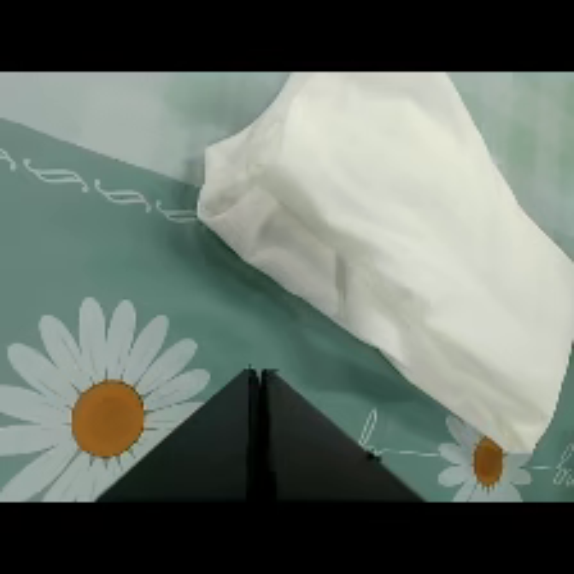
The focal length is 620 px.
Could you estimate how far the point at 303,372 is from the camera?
1.246ft

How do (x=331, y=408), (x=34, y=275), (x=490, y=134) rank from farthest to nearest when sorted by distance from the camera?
(x=490, y=134) → (x=331, y=408) → (x=34, y=275)

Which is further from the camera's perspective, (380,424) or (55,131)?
(380,424)

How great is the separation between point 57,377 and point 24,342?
0.076 ft

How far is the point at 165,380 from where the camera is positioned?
32.4 cm

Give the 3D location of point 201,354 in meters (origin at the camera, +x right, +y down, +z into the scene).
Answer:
(-0.036, 0.032, 0.338)

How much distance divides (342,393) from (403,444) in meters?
0.067

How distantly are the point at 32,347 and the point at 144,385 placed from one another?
60mm

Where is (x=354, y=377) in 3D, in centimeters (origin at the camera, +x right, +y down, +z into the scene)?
(5.7, 5.3, 40.4)

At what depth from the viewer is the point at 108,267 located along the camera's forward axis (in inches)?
12.27

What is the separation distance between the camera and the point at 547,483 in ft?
1.704

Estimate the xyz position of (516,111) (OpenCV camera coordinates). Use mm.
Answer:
(215, -160, 531)

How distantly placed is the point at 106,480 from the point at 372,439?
0.603 feet

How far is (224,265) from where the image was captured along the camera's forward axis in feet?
1.154

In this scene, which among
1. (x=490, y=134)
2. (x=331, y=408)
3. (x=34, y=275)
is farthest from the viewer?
(x=490, y=134)

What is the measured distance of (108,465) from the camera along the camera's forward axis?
30.3 centimetres

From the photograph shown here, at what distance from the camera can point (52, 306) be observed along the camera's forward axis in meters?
0.294

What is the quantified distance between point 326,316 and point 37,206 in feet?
0.612

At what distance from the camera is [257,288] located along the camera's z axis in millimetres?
364

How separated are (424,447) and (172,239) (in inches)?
9.30

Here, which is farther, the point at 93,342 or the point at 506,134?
the point at 506,134

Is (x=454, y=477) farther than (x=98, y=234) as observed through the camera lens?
Yes

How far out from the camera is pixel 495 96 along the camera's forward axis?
515mm
